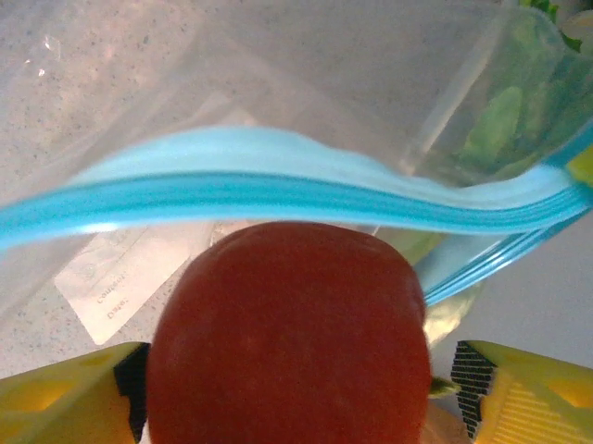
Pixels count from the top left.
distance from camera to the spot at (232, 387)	3 in
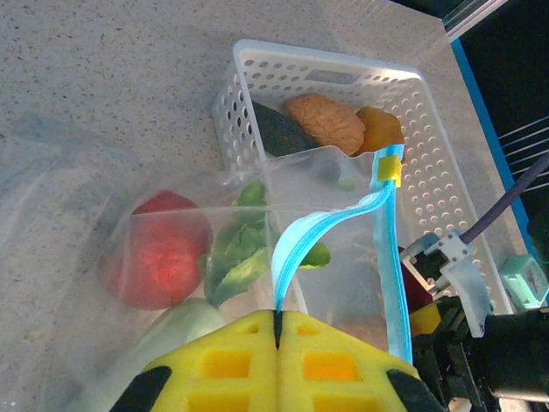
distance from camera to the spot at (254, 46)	11 in
